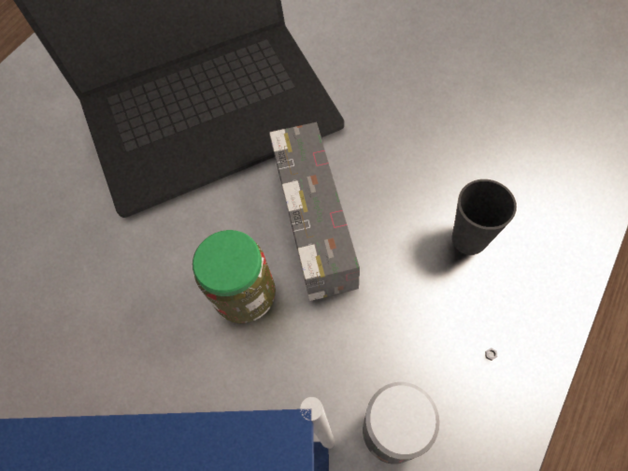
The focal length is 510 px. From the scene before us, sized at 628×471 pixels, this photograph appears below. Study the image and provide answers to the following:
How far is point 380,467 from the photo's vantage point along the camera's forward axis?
1.786 feet

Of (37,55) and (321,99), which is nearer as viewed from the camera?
(321,99)

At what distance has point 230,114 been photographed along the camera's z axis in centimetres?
75.4

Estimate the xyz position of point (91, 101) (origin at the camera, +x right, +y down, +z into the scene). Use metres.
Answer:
(-0.337, -0.203, 0.781)

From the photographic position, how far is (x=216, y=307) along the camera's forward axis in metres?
0.587

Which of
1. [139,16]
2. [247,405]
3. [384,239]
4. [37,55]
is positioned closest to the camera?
[247,405]

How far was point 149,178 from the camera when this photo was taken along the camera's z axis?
0.713 m

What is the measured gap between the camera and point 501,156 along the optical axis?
707mm

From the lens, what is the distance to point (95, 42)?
0.728m

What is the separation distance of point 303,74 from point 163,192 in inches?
10.96

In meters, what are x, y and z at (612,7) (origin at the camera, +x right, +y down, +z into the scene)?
(0.492, -0.375, 0.820)

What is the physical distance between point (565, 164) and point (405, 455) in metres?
0.473

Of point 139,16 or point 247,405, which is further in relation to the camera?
point 139,16

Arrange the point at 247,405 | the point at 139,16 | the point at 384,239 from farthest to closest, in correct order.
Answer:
the point at 139,16 > the point at 384,239 > the point at 247,405

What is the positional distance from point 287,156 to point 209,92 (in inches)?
8.38

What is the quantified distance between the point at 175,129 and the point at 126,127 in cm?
7.2

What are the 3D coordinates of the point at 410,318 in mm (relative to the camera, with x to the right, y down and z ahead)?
(118, 101, 614)

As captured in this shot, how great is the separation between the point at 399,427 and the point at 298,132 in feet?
1.256

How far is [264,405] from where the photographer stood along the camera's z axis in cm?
58.1

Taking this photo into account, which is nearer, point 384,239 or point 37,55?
point 384,239

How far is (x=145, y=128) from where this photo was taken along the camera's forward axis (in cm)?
75.2

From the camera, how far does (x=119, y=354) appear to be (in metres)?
0.618

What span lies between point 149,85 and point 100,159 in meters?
0.143
